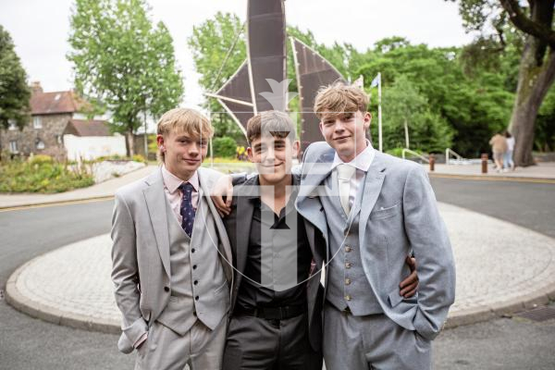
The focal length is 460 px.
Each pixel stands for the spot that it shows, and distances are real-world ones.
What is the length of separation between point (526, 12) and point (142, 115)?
23.5m

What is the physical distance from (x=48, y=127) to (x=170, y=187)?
5938cm

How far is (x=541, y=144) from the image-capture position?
39125 millimetres

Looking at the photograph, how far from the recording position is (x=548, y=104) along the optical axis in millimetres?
34125

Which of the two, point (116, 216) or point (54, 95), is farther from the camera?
point (54, 95)

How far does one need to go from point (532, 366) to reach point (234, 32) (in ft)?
16.9

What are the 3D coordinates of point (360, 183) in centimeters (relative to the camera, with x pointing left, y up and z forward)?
(-40, 1, 219)

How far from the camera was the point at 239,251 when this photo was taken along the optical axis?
225 cm

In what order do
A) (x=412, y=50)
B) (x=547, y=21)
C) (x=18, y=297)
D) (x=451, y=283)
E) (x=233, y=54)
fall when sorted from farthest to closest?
(x=412, y=50)
(x=547, y=21)
(x=233, y=54)
(x=18, y=297)
(x=451, y=283)

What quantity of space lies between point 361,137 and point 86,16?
38.6 meters

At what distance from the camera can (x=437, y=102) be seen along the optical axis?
38469 mm

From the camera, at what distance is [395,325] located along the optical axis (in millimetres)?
2158

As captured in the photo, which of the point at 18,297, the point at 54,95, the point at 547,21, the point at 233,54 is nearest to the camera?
the point at 18,297

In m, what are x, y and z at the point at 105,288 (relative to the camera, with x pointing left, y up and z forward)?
(2.20, -1.32, 5.88)

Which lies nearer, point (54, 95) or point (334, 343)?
point (334, 343)

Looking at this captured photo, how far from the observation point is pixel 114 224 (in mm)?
2346

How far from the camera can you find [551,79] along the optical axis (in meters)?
20.1

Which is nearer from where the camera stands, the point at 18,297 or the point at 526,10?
the point at 18,297

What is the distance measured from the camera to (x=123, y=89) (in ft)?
73.9

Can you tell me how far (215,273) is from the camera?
2.38 meters

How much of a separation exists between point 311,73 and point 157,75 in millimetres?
8964

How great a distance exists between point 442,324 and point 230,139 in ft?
4.23

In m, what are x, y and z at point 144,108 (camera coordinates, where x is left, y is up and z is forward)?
(2.04, 1.17, 7.07)
